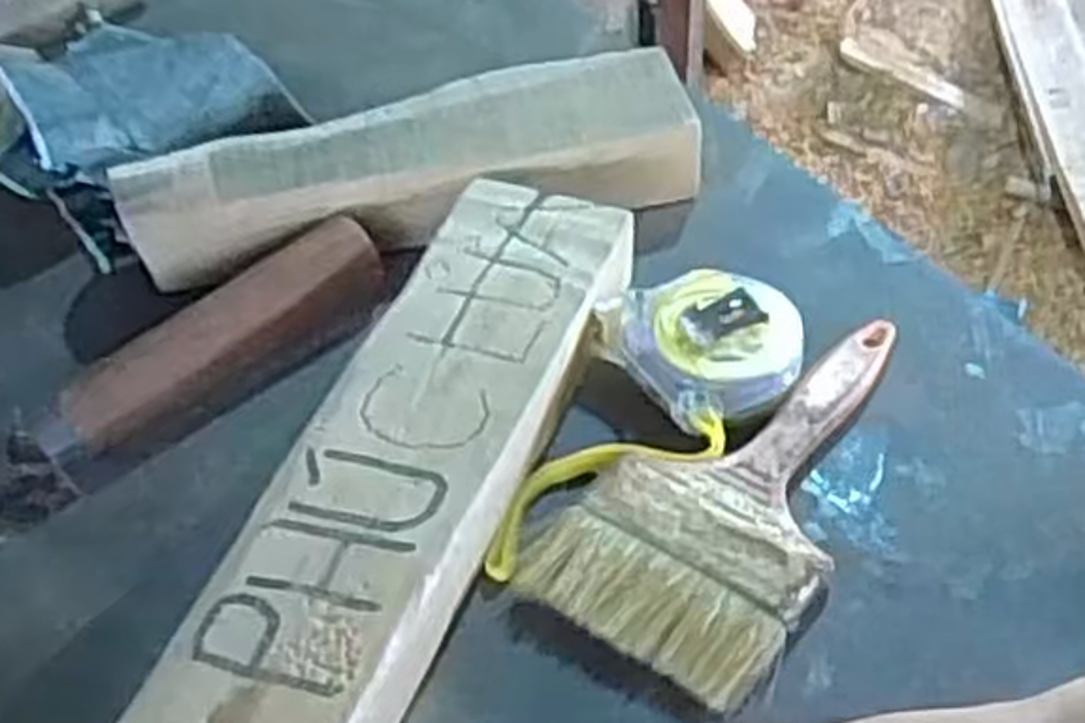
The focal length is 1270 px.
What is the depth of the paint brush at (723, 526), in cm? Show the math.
Edge pixels: (886, 321), (666, 684)
Real size parallel to the image plane ≈ 15.8 cm
Apparent size = √((886 - 666)² + (684 - 321)²) = 424 px
Distance from the camera = focal length · real size / apparent size = 1270 · 15.8 / 424 = 47.3 cm
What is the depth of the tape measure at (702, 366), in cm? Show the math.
Edge pixels: (634, 288), (763, 423)
Real size parallel to the image plane ≈ 7.3 cm
Apparent size = √((763 - 634)² + (423 - 288)²) = 187 px
Distance from the camera = focal length · real size / apparent size = 1270 · 7.3 / 187 = 49.6 cm
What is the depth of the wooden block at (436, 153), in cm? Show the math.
Edge pixels: (116, 221), (699, 118)
Real size parallel to the image plane ≈ 26.1 cm
Apparent size = √((699 - 116)² + (221 - 118)²) = 592 px
Distance from the camera = focal length · real size / apparent size = 1270 · 26.1 / 592 = 56.0 cm
